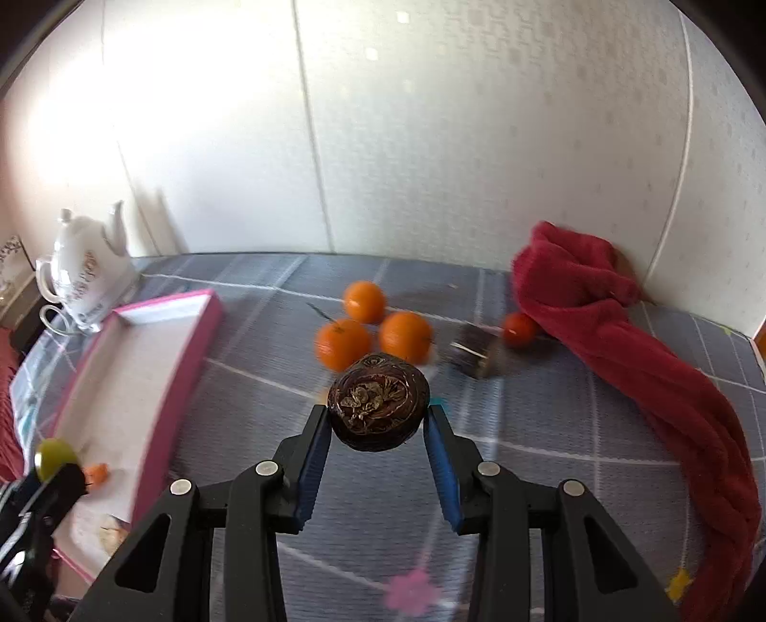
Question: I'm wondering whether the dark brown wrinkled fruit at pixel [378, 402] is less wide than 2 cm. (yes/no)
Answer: No

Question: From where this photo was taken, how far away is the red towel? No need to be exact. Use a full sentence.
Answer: Along the camera's viewing axis, the red towel is 16 cm out.

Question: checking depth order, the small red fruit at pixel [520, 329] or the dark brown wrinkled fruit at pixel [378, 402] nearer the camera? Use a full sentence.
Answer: Of the small red fruit at pixel [520, 329] and the dark brown wrinkled fruit at pixel [378, 402], nearest the camera position is the dark brown wrinkled fruit.

